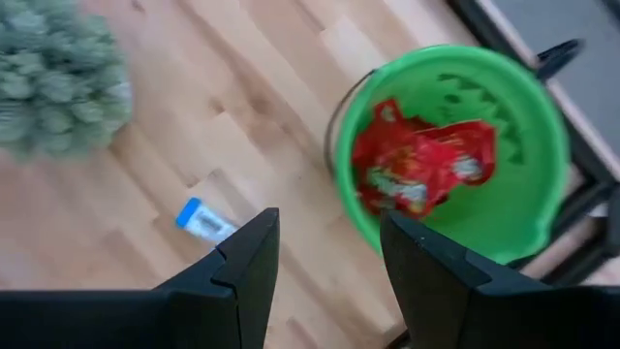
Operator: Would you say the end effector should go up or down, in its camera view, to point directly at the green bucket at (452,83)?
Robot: Up.
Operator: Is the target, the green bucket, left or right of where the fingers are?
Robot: Right.
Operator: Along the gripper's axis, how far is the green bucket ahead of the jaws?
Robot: 177 mm.
